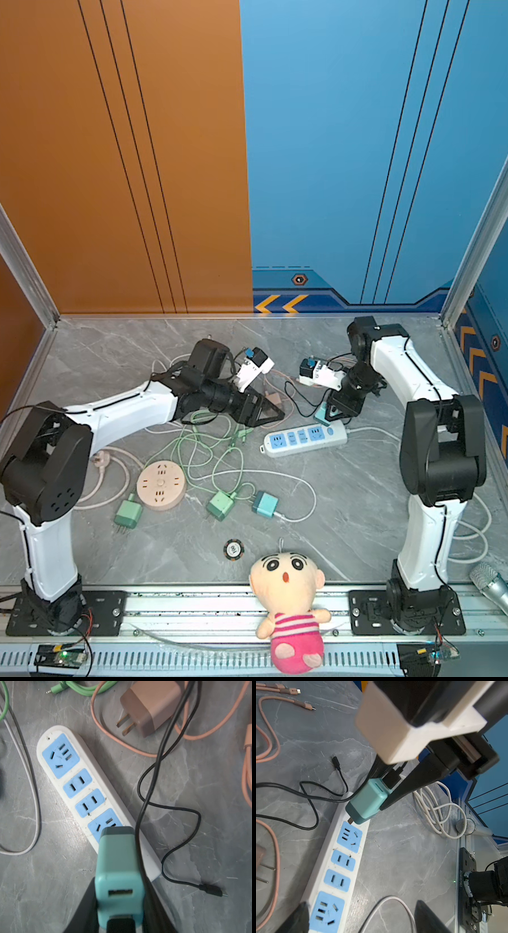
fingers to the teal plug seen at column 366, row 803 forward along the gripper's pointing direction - 9.5 centimetres
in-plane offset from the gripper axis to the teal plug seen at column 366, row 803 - right 0.3 centimetres; up 2.7 centimetres
